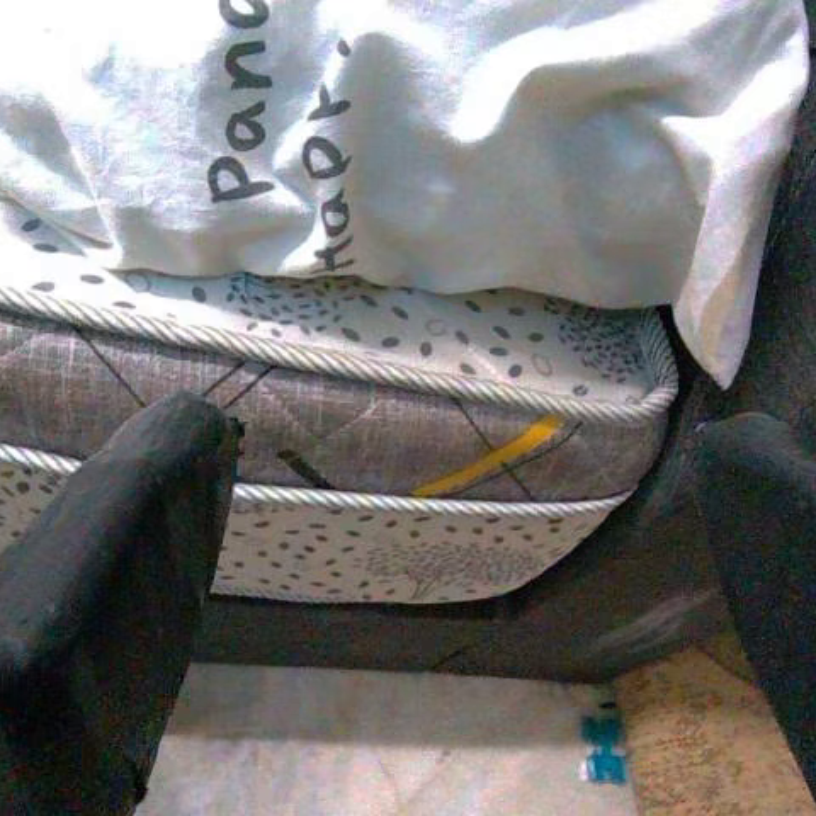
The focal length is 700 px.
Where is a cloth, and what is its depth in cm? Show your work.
Pixel: (583, 153)
Edge pixels: (0, 192), (772, 192)
Size in the image = 772 - 0 = 772 px
True size ≈ 26.3 cm
Distance from the camera = focal length * true size / size in the image = 700 * 26.3 / 772 = 23.8 cm
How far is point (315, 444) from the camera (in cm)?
29.0
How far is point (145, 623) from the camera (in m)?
0.069
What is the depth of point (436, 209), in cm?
24.8
